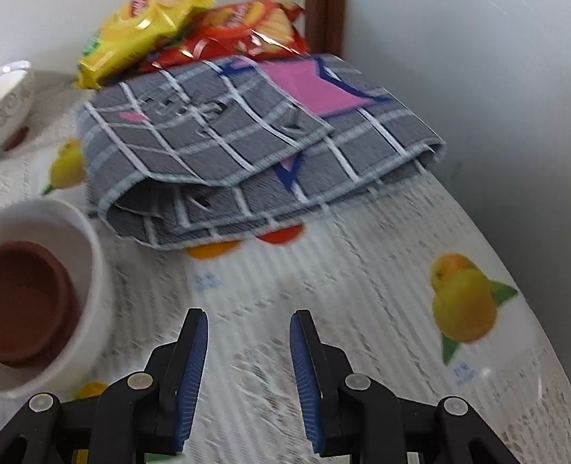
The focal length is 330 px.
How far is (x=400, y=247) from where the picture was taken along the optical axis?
0.723ft

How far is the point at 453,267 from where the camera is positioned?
0.212 metres

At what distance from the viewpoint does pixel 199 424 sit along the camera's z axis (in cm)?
14.8

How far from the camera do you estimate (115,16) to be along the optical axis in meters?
0.302

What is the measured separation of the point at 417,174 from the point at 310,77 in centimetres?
12.7

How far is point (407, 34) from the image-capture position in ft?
1.184

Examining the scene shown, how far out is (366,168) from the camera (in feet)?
0.722

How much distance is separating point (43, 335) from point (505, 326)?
27.9 cm

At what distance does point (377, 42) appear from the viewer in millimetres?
417

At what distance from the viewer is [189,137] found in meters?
0.234

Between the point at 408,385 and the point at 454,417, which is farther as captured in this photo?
the point at 408,385

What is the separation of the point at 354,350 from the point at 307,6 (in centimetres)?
52.7

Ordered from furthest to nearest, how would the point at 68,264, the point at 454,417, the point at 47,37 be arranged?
the point at 47,37 > the point at 68,264 > the point at 454,417

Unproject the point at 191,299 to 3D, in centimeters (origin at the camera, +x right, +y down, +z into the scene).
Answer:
(-5.6, 4.1, 19.1)

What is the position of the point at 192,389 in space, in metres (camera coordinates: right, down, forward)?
(-0.024, 0.042, 0.079)

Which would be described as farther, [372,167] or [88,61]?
[88,61]

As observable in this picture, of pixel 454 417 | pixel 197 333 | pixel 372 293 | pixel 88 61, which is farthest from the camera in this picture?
pixel 88 61

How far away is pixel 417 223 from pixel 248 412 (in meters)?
0.172

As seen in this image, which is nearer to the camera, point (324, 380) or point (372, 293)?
point (324, 380)

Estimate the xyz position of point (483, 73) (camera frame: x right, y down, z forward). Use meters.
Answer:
(0.221, -0.170, 0.284)

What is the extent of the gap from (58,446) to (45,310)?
0.414 ft

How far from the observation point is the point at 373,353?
17.7 centimetres

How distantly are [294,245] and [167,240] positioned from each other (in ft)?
0.267
